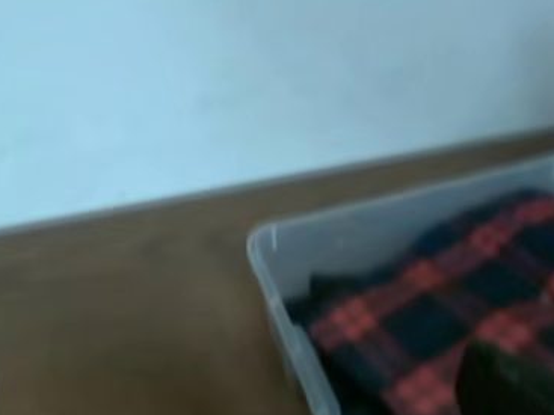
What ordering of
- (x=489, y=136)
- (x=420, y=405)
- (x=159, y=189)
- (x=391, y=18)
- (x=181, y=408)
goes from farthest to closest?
(x=489, y=136)
(x=159, y=189)
(x=391, y=18)
(x=181, y=408)
(x=420, y=405)

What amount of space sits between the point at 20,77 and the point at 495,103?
67.7cm

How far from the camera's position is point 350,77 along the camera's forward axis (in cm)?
67.3

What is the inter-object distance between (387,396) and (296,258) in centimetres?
18.2

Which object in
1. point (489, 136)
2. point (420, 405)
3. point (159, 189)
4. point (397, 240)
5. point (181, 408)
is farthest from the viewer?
point (489, 136)

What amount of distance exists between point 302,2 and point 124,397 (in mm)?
484

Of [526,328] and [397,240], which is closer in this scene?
[526,328]

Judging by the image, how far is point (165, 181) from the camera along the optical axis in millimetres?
692

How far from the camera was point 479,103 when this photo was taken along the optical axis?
0.776m

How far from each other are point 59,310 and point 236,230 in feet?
0.811

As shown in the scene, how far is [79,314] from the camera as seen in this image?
1.843ft

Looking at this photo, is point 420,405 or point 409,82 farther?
point 409,82

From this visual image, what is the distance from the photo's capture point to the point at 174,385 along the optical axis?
50.1 centimetres

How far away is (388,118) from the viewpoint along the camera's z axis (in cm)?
73.9

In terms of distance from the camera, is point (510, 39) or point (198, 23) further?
point (510, 39)

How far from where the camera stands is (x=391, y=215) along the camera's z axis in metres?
0.511

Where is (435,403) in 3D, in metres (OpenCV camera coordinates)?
(0.107, 0.134, 0.353)

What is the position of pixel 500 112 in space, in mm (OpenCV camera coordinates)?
(342, -148, 801)

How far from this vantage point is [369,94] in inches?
27.52

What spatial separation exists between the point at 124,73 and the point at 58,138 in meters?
0.125

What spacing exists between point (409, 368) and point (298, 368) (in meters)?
0.080

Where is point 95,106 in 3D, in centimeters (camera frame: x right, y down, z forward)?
(-22.5, -12.6, 58.5)

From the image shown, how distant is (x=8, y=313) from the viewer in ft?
1.834
